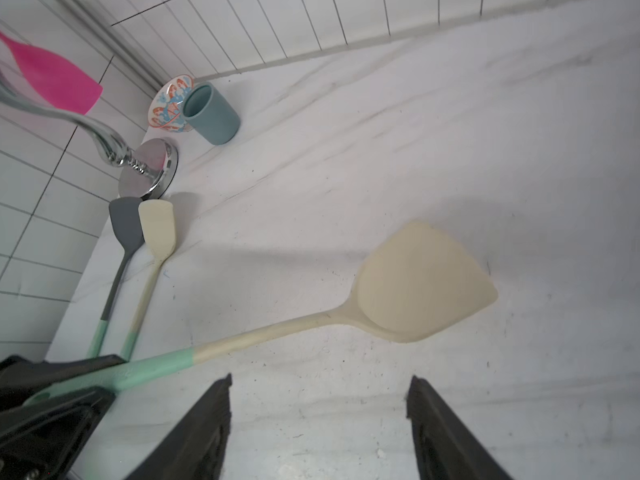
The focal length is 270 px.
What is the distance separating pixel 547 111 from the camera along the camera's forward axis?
0.294 meters

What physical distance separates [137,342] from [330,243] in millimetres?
354

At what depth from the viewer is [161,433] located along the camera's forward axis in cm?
36.7

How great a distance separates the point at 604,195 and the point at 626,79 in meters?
0.124

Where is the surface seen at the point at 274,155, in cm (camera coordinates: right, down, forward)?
(-7.5, -12.8, 44.4)

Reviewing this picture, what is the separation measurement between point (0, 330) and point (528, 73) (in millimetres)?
928

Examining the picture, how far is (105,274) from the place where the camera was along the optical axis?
1.755ft

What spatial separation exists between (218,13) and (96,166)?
1.357 ft

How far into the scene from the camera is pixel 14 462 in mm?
176

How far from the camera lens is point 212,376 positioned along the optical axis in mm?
363

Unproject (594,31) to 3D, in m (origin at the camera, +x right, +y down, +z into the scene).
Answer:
(0.306, -0.216, 0.300)

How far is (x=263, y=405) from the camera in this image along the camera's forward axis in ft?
1.057

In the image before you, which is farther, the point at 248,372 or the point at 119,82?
the point at 119,82

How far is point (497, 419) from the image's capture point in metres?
0.234

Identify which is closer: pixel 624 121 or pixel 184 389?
pixel 624 121

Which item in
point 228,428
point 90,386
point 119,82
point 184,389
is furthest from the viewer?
point 119,82

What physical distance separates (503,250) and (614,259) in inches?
3.19

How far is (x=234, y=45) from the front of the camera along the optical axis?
55.5 cm

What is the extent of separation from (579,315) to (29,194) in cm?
85.1

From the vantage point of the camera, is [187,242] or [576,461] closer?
[576,461]

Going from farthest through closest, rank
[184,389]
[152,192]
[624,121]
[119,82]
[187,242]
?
[119,82]
[152,192]
[187,242]
[184,389]
[624,121]

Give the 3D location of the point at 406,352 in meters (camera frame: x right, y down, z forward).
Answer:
(0.088, 0.108, 0.278)

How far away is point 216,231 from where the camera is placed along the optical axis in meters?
0.444
